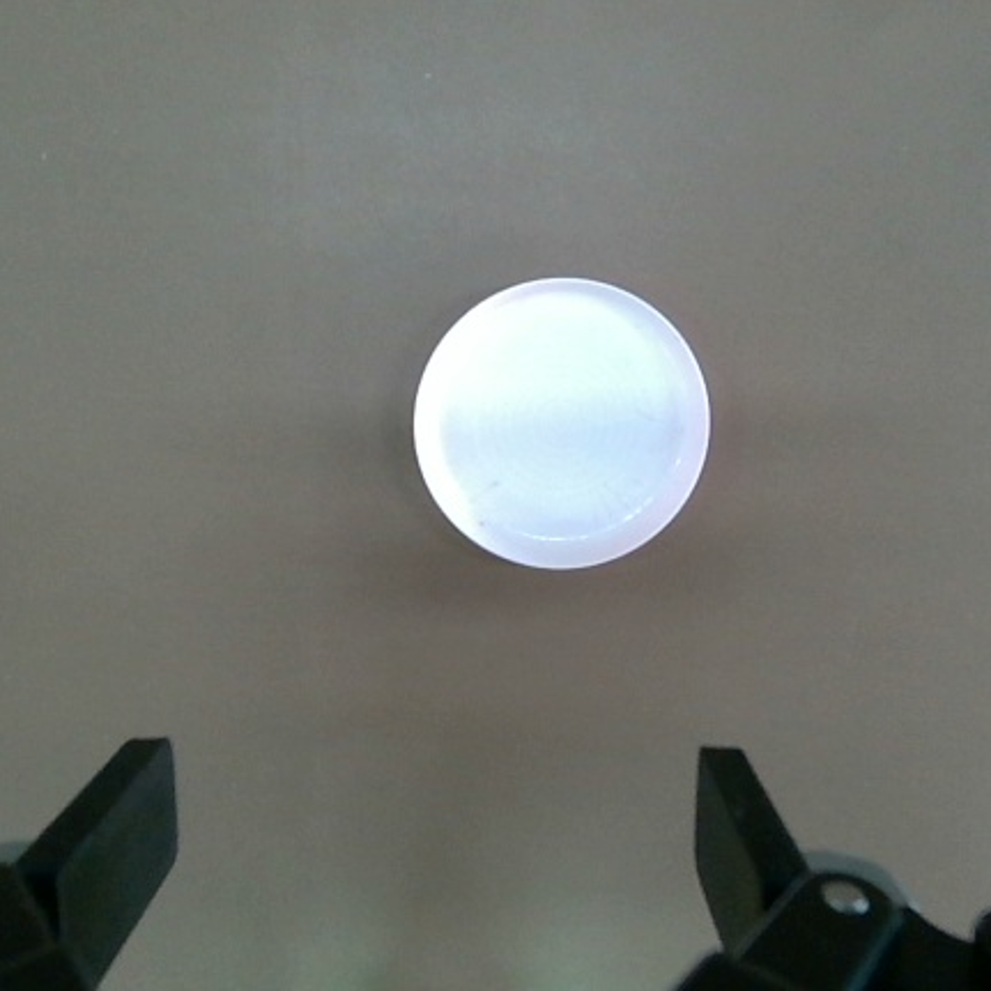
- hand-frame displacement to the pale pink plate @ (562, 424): 5.3 centimetres to the right, 2.4 centimetres up and 40.9 centimetres forward
